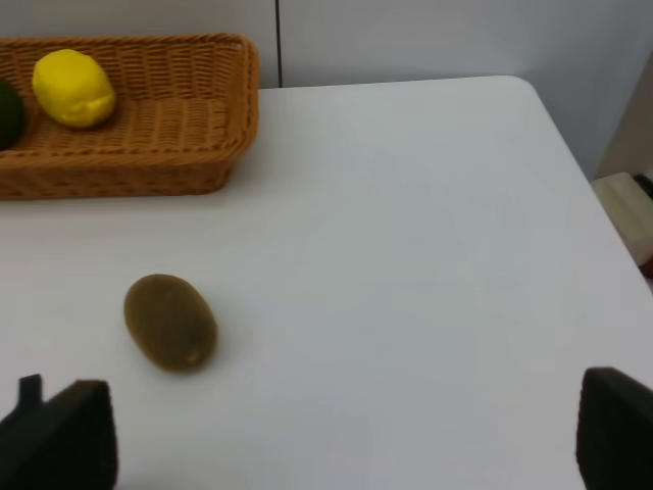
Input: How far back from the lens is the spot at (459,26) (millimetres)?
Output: It's 658 mm away.
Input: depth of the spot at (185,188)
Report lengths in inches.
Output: Around 21.1 in.
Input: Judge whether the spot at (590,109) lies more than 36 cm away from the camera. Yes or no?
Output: yes
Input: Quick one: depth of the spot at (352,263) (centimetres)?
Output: About 50.0 cm from the camera.
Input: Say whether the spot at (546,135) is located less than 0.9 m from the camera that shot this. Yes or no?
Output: yes
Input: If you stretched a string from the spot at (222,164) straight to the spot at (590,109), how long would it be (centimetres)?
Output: Around 48.1 cm.
